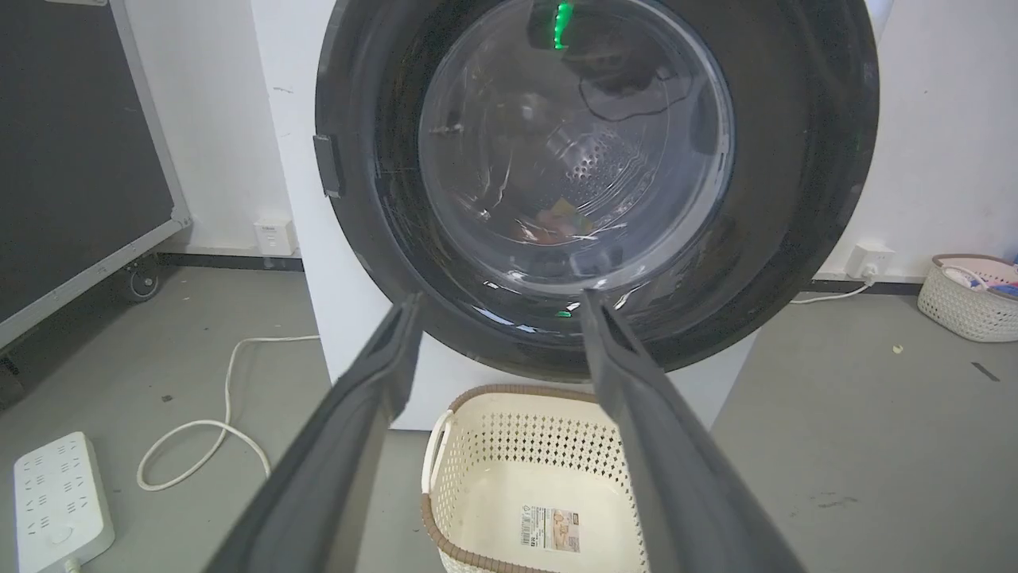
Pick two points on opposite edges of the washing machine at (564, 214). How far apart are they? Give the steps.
Physical size ≈ 57.0 cm
Edge pixels: (293, 214), (850, 214)
Size in pixels = 850 − 293 = 557 px
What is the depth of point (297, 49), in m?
0.366
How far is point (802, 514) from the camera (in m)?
0.566
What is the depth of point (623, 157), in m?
0.443
